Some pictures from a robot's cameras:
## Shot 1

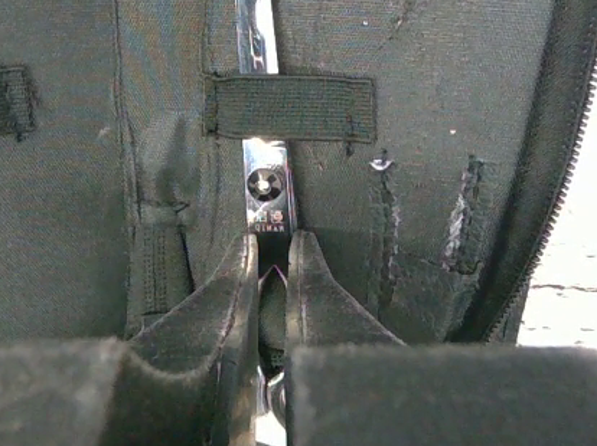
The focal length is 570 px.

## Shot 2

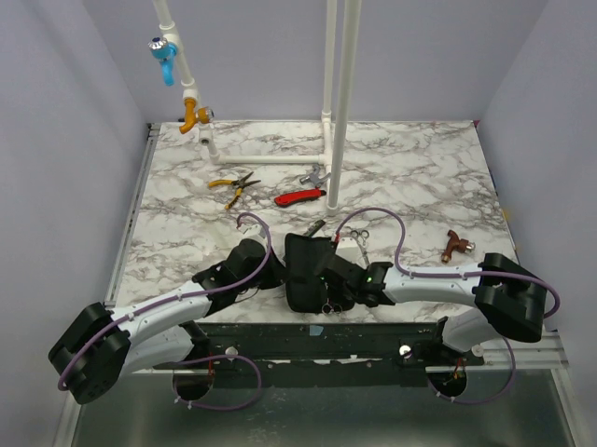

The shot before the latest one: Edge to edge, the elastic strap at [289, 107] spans 1.6cm.
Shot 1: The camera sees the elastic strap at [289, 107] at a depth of 13.6cm.
